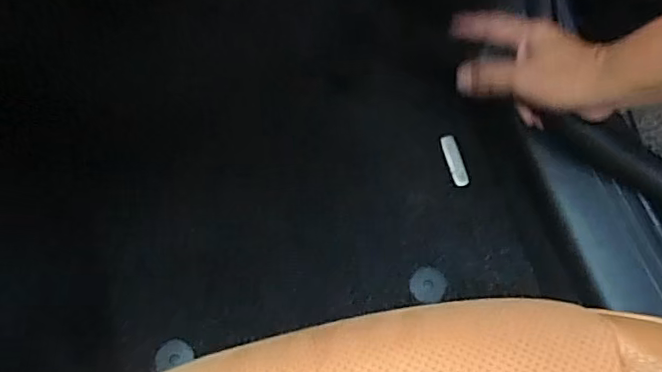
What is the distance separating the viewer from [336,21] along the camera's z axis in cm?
66.5

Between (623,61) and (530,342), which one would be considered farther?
(623,61)

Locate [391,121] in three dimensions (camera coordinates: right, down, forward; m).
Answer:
(0.074, -0.078, 0.682)

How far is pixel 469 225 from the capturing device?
2.094 feet

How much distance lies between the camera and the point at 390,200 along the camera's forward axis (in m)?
0.664

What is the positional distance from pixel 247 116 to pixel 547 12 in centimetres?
36.9

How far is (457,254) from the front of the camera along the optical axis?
625 mm

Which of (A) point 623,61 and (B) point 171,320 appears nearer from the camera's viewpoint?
(A) point 623,61

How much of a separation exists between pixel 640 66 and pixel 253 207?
16.31 inches

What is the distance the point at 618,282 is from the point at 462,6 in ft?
1.135

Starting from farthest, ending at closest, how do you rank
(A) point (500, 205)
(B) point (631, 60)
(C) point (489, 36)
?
(A) point (500, 205) > (C) point (489, 36) > (B) point (631, 60)

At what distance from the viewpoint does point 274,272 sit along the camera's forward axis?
2.047ft

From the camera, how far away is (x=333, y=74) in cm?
68.1

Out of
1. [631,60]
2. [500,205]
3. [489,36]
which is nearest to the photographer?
[631,60]

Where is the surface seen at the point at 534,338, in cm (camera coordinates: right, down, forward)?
(9.7, 7.3, 26.7)

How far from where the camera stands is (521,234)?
24.41 inches

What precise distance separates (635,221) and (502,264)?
0.137 m

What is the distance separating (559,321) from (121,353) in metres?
0.450

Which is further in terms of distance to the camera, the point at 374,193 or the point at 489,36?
the point at 374,193

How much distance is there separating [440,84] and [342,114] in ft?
0.404

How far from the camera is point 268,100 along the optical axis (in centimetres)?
67.7

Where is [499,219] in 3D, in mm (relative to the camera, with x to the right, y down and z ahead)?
(190, 38, 633)

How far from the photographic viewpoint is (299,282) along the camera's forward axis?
61.9cm
